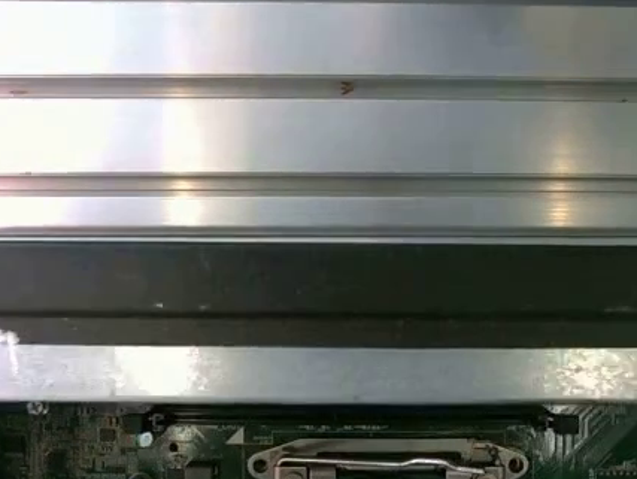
Q1. Quick one: depth of the spot at (266, 476)? Reply in plain English.
A1. It's 0.212 m away.

Q2. Would you say the spot at (46, 21) or the spot at (6, 393) is farther from the camera? Reply in plain English.
A2. I think the spot at (46, 21).

Q3. Camera-to-spot at (293, 39) range? Reply in plain English.
A3. It's about 0.249 m away.

Q4. I want to know how far the spot at (358, 127) is from the camera. Reply in plain English.
A4. About 0.250 m from the camera.

Q5. Checking: how far is the spot at (173, 97) from my camera right now? Reply in plain English.
A5. I'd say 0.252 m.

Q6. is the spot at (618, 205) further away than 0.5 m from cam
A6. no

